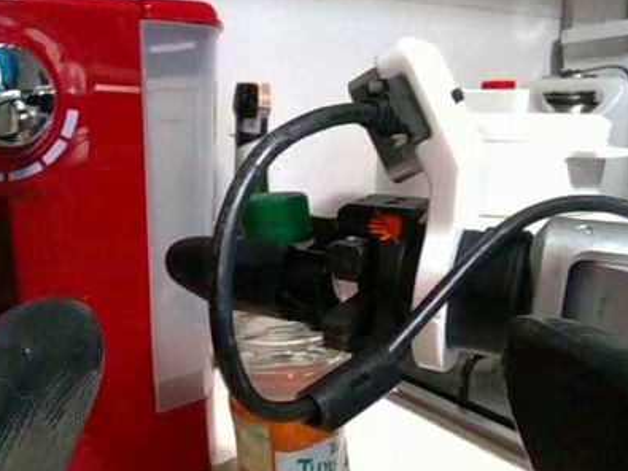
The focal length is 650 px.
greater camera distance (the spot at (135,439), the spot at (302,276)) - The spot at (135,439).
lens-to-spot at (104,198) distance - 31.3 centimetres.
the spot at (150,459) camera range - 35.1 centimetres.
depth to the spot at (80,253) - 31.0 centimetres.
